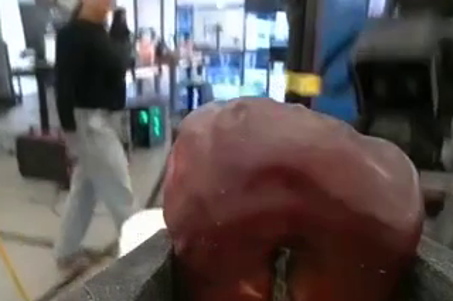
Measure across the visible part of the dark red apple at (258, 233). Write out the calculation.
Physical span ≈ 5.3 cm
Endpoints: (162, 209), (411, 271)
Span in pixels = √((411 - 162)² + (271 - 209)²) = 257 px
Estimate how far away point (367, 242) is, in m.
0.087
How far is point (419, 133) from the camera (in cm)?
25.6
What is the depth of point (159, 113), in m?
5.083
